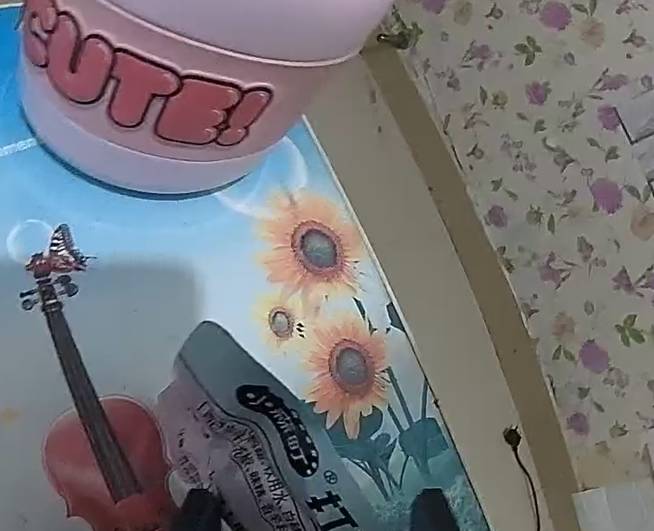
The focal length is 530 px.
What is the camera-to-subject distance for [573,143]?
3.009ft

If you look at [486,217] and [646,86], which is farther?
[486,217]

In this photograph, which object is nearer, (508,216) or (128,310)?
(128,310)

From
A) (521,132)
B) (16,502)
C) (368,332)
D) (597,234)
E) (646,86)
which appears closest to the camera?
(16,502)

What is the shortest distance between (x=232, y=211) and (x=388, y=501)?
0.116m

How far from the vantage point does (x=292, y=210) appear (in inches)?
8.02

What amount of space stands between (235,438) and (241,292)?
0.239 ft

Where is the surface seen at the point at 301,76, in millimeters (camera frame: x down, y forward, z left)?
(-51, 136, 7)

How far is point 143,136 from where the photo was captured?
13.7 cm

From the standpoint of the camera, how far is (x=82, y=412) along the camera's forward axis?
0.429 feet

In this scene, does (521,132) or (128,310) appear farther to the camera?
(521,132)

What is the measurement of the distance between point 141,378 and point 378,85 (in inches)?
48.30

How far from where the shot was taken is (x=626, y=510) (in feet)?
2.805

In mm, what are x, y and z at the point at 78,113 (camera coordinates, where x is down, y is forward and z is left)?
(-45, 133, 68)

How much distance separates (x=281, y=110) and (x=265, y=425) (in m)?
0.088

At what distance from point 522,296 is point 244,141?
39.04 inches

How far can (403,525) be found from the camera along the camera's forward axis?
166 millimetres

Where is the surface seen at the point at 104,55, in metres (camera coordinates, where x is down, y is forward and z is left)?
(-0.053, 0.115, 0.053)

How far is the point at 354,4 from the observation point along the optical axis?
0.403ft

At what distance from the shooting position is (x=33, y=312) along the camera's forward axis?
0.444ft

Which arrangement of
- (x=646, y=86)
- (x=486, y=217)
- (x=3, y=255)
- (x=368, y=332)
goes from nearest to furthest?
(x=3, y=255), (x=368, y=332), (x=646, y=86), (x=486, y=217)

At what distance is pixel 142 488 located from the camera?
12.9cm

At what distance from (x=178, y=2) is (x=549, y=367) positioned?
41.36 inches
